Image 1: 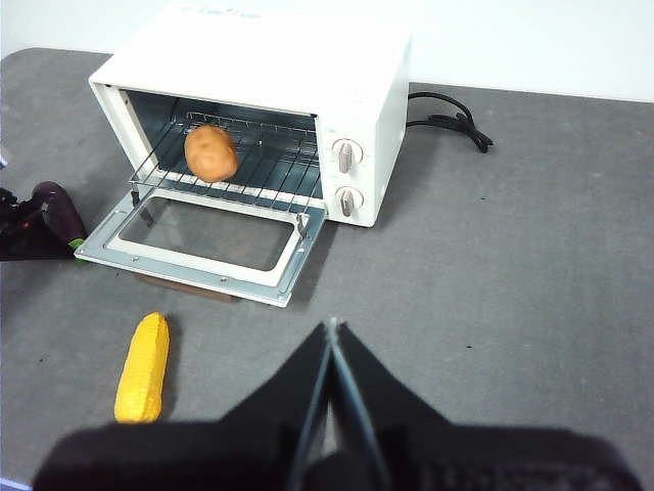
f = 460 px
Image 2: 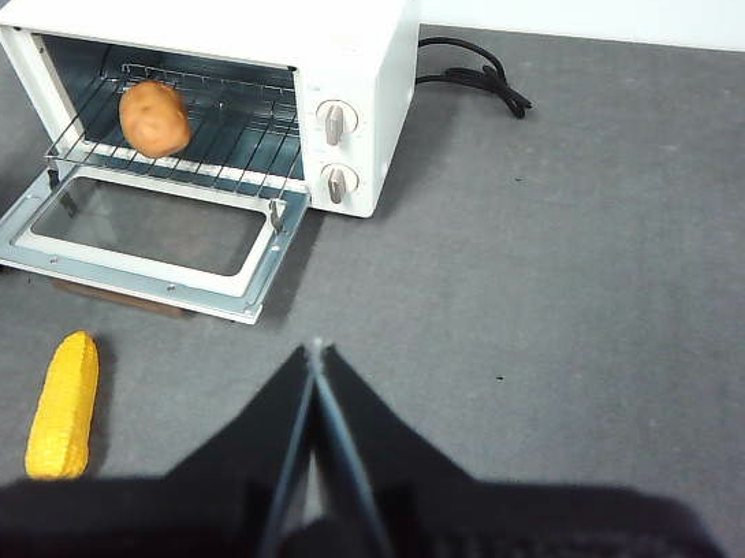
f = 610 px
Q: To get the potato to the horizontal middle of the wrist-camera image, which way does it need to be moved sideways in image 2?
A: Right
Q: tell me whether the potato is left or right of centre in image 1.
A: Left
